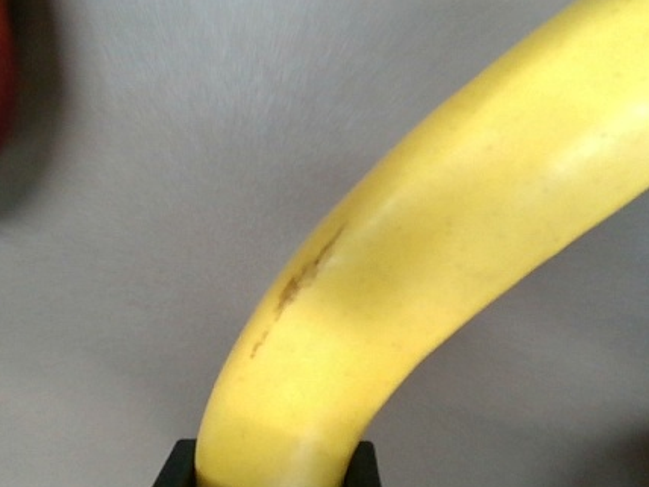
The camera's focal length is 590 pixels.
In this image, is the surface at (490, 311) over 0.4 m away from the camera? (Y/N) N
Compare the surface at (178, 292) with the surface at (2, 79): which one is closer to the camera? The surface at (2, 79)
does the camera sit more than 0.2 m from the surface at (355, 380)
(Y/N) N
